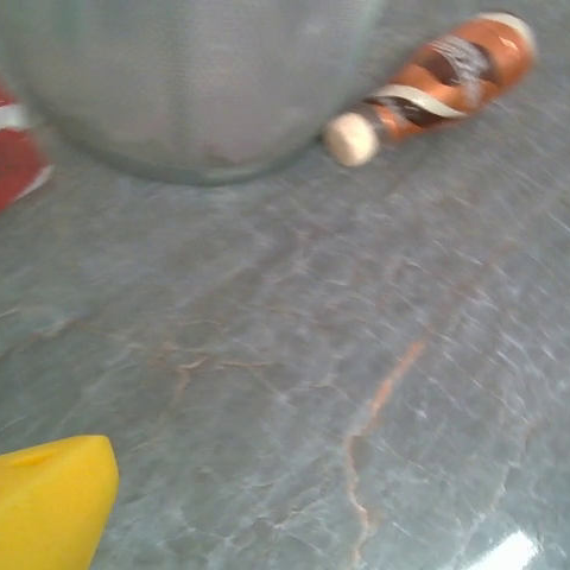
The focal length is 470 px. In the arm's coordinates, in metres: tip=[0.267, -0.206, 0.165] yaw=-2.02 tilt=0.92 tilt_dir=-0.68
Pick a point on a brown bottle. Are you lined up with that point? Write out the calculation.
Brown bottle: at (442, 69)
Going straight down, the gripper lands at: (262, 486)
Error right in the image ≈ 0.093 m
Error up in the image ≈ 0.249 m
Image right, in the arm's axes = (cos(yaw), sin(yaw)) = (cos(-2.02), sin(-2.02)) = (-0.434, -0.901)
Image up, in the arm's axes = (-sin(yaw), cos(yaw)) = (0.901, -0.434)
Move = error right × image right + error up × image up = 0.093 × (-0.434, -0.901) + 0.249 × (0.901, -0.434) = (0.184, -0.192) m
Target = tip + move = (0.267, -0.206) + (0.184, -0.192) = (0.451, -0.398) m
Length of the move = √(0.184² + (-0.192)²) = 0.266 m
Lined up (within 0.02 m)? 0.266 ≥ 0.02, so no
